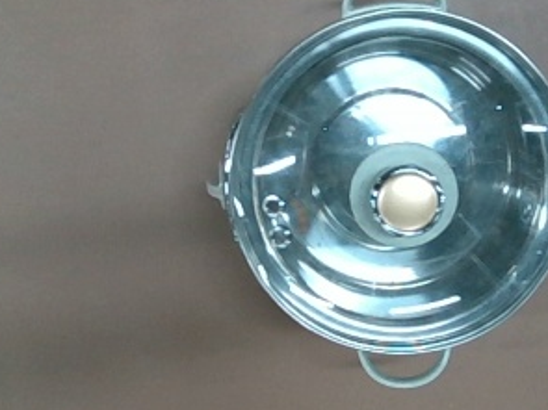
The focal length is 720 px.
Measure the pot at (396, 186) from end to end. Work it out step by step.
True size ≈ 24.5 cm
Edges: (282, 309), (519, 52)
Size in pixels = √((519 − 282)² + (309 − 52)²) = 350 px
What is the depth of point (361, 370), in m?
0.660
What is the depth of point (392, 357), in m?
0.639
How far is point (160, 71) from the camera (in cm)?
61.0
